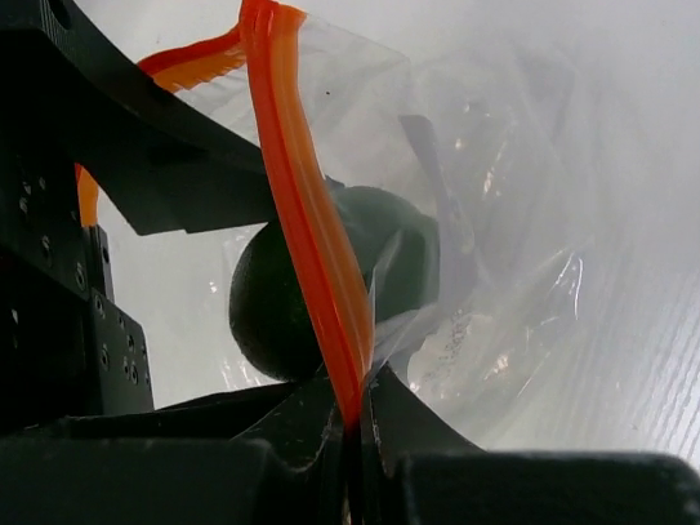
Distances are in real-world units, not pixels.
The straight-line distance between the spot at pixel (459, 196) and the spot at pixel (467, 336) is 0.076m.
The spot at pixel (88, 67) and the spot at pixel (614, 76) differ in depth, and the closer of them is the spot at pixel (88, 67).
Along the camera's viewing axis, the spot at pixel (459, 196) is 0.278m out.
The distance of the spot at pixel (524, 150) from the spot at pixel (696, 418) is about 0.157m.
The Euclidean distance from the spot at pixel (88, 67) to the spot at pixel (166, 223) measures 0.073m.
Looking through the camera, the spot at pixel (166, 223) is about 0.180m away.
